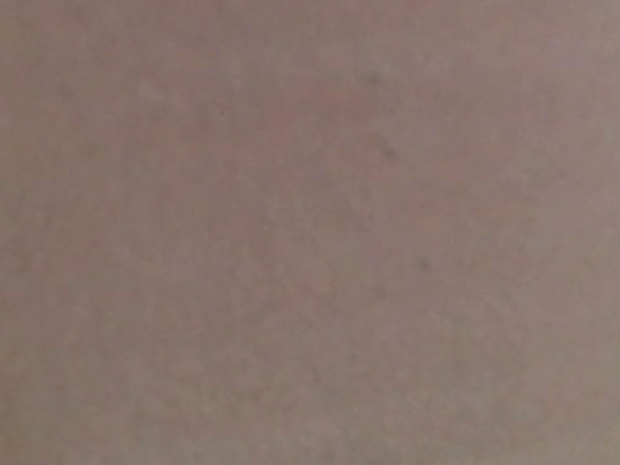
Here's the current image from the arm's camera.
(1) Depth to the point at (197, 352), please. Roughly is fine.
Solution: 0.05 m
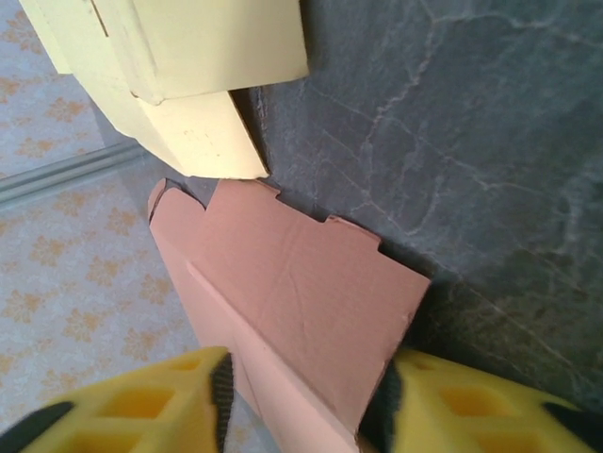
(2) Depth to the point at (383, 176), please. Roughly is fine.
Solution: 0.08 m
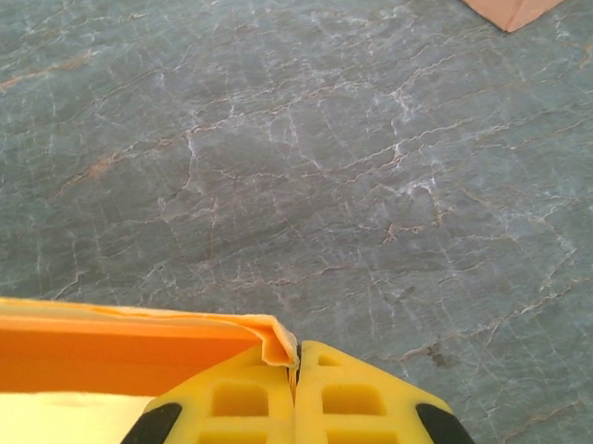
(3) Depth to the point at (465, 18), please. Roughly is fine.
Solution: 0.29 m
